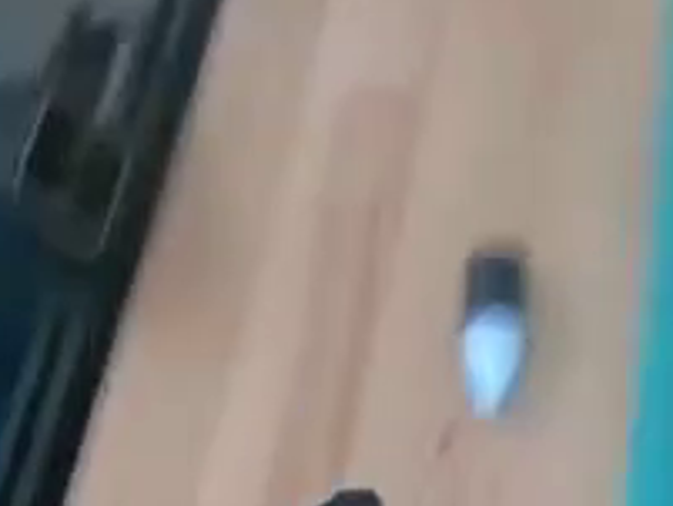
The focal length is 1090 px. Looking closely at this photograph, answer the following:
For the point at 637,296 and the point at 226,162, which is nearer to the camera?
the point at 637,296

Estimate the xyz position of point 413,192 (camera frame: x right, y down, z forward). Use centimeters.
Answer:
(2.7, -2.0, 36.8)

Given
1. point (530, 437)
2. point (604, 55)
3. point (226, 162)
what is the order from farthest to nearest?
point (226, 162)
point (604, 55)
point (530, 437)

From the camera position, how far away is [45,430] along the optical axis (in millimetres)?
367

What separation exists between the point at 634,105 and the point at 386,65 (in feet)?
0.304

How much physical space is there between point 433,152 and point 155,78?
117 millimetres

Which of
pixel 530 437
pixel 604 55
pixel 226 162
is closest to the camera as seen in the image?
pixel 530 437

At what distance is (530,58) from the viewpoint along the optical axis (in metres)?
0.377

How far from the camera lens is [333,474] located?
0.327m

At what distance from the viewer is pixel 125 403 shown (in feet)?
1.204

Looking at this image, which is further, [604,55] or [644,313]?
[604,55]

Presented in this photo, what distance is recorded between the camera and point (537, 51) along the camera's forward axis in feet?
1.241

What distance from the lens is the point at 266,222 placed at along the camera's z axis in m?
0.384

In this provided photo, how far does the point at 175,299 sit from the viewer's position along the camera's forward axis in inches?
15.00

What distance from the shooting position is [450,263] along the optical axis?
0.349 meters

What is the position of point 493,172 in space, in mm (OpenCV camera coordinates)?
(53, -26, 360)

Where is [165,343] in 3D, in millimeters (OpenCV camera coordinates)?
(-55, 31, 373)

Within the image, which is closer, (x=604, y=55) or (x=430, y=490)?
(x=430, y=490)

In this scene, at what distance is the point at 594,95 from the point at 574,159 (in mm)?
26

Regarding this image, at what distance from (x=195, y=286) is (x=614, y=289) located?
143 mm

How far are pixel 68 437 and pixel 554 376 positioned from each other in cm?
16.1

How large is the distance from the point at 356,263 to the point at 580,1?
4.81 inches

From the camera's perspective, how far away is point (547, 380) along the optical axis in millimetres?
317
